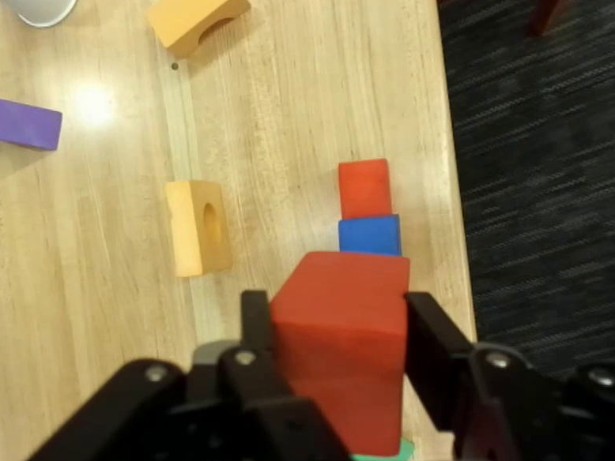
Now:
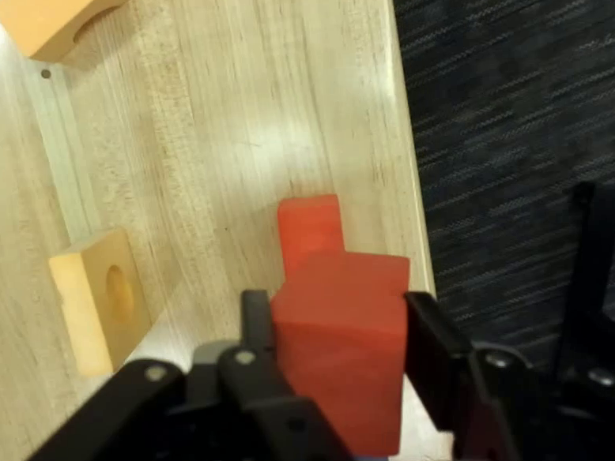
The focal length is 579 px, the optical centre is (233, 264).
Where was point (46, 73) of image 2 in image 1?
[174, 66]
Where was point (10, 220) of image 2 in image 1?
[133, 175]
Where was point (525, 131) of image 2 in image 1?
[597, 198]
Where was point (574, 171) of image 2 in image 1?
out of view
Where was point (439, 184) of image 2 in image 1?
[508, 243]
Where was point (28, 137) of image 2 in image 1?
[155, 112]
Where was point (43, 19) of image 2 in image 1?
[181, 20]
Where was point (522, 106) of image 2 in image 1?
[594, 174]
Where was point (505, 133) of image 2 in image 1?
[577, 198]
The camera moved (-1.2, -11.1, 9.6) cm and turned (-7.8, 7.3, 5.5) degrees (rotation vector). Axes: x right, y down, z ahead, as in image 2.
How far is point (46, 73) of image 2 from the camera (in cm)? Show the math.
Same point in image 1: (174, 66)
Lens distortion: small
Corrected for the turn = (174, 66) rotated by (7.8, -7.3, -5.5) degrees = (68, -22)
Parallax in y = -22 − 73 = -95 px
Pixels from centre = -22 − 264 = -286 px
Depth = (focal length × move down − pixels from centre × move ahead) ÷ parallax = (579 × (-11.1) − (-286) × 9.6) ÷ (-95) = (-6426.9 − (-2745.6)) ÷ (-95) = -3681.3 ÷ (-95) = 38.8 cm
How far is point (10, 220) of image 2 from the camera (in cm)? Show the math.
Same point in image 1: (133, 175)
Lens distortion: small
Corrected for the turn = (133, 175) rotated by (7.8, -7.3, -5.5) degrees = (38, 102)
Parallax in y = 102 − 220 = -118 px
Pixels from centre = 102 − 264 = -162 px
Depth = (focal length × move down − pixels from centre × move ahead) ÷ parallax = (579 × (-11.1) − (-162) × 9.6) ÷ (-118) = (-6426.9 − (-1555.2)) ÷ (-118) = -4871.7 ÷ (-118) = 41.3 cm
